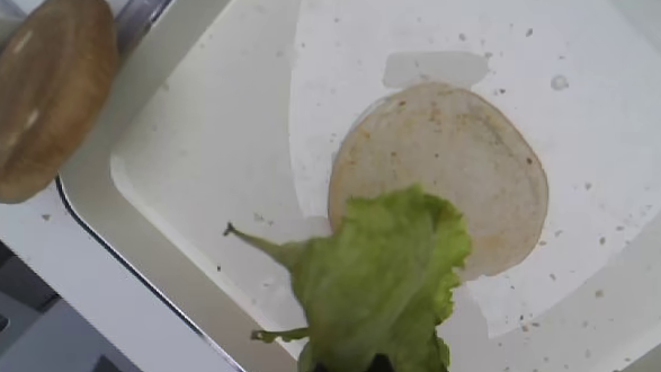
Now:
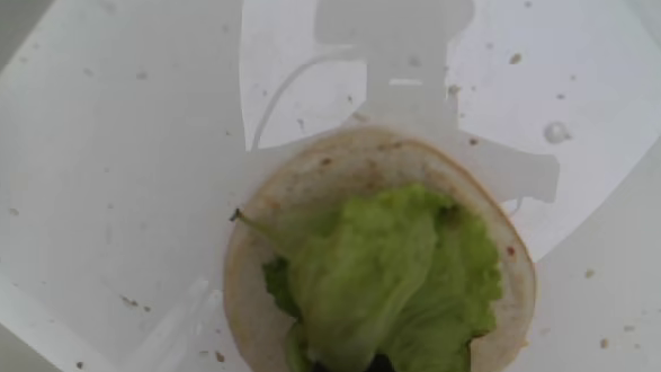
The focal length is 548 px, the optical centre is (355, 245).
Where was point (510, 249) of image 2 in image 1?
[529, 160]
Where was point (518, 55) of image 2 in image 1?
[531, 30]
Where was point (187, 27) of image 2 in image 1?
[311, 20]
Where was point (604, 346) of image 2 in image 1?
[602, 243]
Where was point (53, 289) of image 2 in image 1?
[205, 208]
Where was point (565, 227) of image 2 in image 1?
[569, 150]
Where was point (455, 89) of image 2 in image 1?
[489, 54]
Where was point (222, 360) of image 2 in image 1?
hidden
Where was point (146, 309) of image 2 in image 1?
[270, 223]
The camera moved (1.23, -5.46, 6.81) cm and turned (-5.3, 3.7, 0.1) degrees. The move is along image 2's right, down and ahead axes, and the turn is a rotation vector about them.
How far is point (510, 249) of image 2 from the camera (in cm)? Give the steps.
In image 1: (529, 160)
Lens distortion: small
Without the rotation = (529, 160) rotated by (5.3, -3.7, -0.1) degrees = (493, 109)
Shift in y = 109 - 249 = -140 px
Pixels from centre = 109 - 245 = -136 px
Depth = (focal length · move down - pixels from centre · move ahead) / shift = (548 · (-5.46) - (-136) · 6.81) / (-140) = (-2992.08 - (-926.16)) / (-140) = -2065.92 / (-140) = 14.8 cm
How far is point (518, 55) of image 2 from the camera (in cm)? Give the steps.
In image 1: (531, 30)
Lens distortion: small
Without the rotation = (531, 30) rotated by (5.3, -3.7, -0.1) degrees = (499, -26)
Shift in y = -26 - 55 = -81 px
Pixels from centre = -26 - 245 = -271 px
Depth = (focal length · move down - pixels from centre · move ahead) / shift = (548 · (-5.46) - (-271) · 6.81) / (-81) = (-2992.08 - (-1845.51)) / (-81) = -1146.57 / (-81) = 14.2 cm
